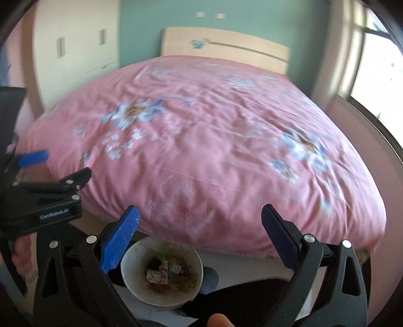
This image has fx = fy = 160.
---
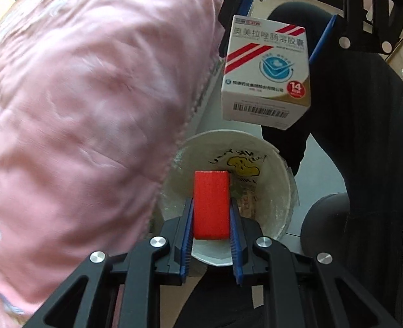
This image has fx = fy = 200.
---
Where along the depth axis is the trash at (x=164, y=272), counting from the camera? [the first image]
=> 525 millimeters
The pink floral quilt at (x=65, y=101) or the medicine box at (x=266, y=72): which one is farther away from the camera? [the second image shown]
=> The pink floral quilt
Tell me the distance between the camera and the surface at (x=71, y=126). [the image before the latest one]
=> 395 millimeters
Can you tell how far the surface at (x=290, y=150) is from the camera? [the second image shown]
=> 425 millimeters
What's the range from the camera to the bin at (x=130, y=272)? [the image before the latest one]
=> 379 millimeters
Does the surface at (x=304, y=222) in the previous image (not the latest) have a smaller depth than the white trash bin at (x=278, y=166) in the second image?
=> Yes
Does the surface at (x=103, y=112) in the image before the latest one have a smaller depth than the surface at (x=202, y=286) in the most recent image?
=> No
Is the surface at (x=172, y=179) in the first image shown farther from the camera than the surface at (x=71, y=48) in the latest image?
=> Yes
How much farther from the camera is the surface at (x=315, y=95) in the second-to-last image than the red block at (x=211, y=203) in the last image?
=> 1432 millimeters
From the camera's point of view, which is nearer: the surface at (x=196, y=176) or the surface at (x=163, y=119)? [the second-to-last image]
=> The surface at (x=196, y=176)
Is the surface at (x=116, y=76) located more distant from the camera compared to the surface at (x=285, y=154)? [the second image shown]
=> No
